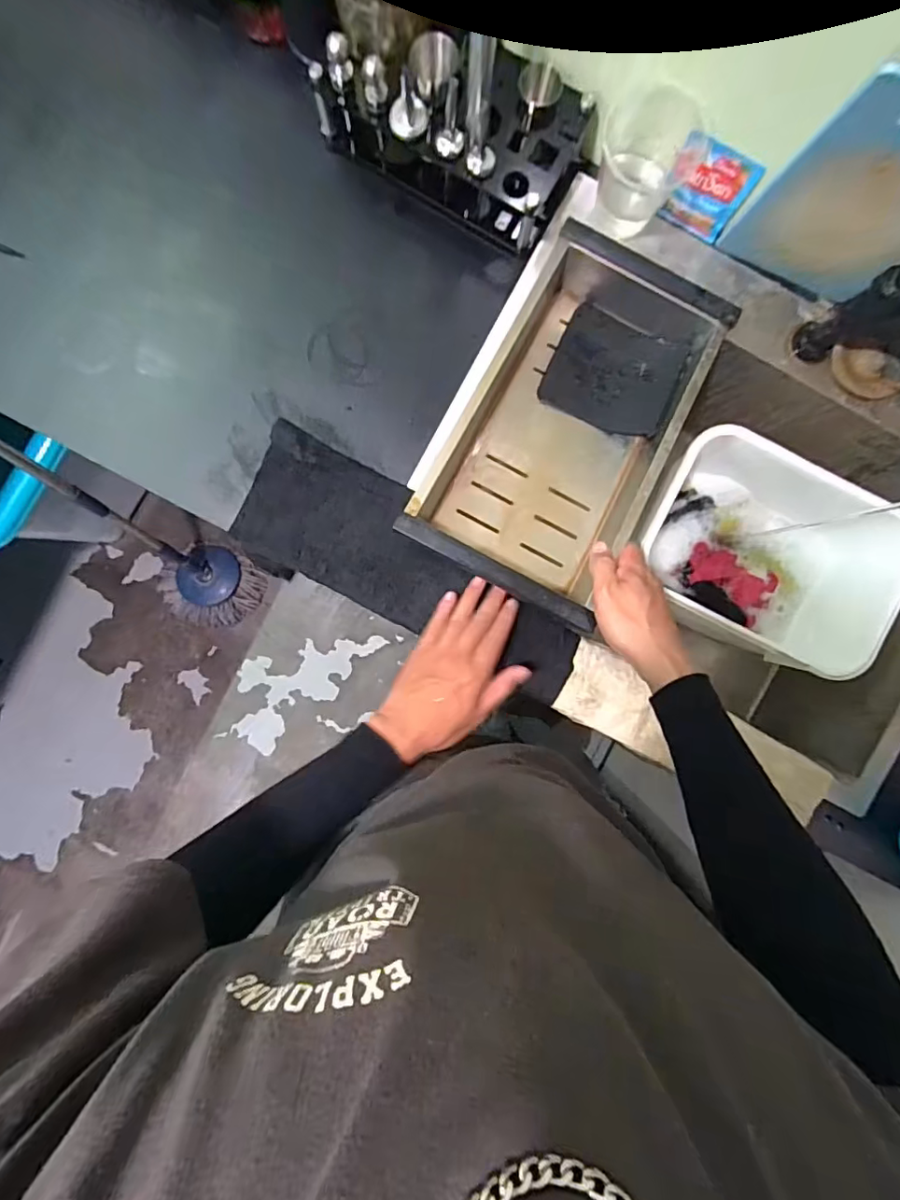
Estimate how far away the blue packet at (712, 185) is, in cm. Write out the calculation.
Edges: (738, 153), (685, 231)
True size ≈ 9.0 cm
Size in pixels = √((738 − 685)² + (231 − 153)²) = 94 px
Focal length ≈ 530 px
Depth = focal length × true size ÷ size in pixels = 530 × 9.0 ÷ 94 = 50.7 cm
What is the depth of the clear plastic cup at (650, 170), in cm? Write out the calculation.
Edges: (640, 89), (640, 231)
True size ≈ 13.4 cm
Size in pixels = 231 − 89 = 142 px
Depth = focal length × true size ÷ size in pixels = 530 × 13.4 ÷ 142 = 50.0 cm
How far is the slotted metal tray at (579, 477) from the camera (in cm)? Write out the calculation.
Edges: (654, 263), (486, 578)
True size ≈ 35.8 cm
Size in pixels = √((654 − 486)² + (578 − 263)²) = 357 px
Depth = focal length × true size ÷ size in pixels = 530 × 35.8 ÷ 357 = 53.1 cm
